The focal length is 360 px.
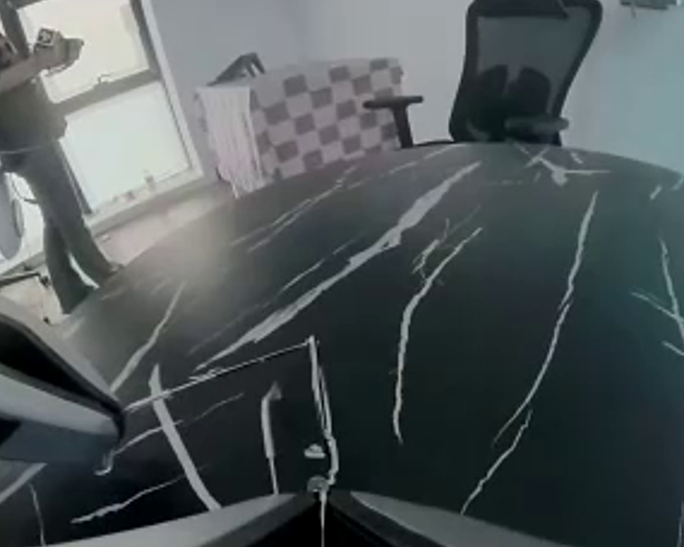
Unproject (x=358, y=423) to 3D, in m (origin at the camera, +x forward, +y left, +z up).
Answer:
(0.164, -0.008, -0.073)

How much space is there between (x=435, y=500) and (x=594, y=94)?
5.537ft

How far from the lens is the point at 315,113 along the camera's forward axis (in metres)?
1.302

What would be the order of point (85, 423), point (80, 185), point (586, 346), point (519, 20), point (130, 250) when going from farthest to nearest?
point (80, 185), point (130, 250), point (519, 20), point (586, 346), point (85, 423)

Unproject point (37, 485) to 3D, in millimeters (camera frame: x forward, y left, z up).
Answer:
(146, 176, -118)

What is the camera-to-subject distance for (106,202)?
2.662m

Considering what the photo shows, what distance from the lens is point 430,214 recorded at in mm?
327

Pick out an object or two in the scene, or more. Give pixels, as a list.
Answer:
- person [8,106]
- small hinge [315,483]

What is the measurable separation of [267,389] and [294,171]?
1.260m

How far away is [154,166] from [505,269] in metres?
3.190

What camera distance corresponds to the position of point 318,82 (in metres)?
1.246

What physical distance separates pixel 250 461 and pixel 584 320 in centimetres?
20.6

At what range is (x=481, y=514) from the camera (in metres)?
0.119

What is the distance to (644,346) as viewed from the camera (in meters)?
0.170

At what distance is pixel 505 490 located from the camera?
0.126 meters

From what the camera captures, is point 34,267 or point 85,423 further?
point 34,267

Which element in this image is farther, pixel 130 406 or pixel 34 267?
pixel 34 267

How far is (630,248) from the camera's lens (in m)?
0.248
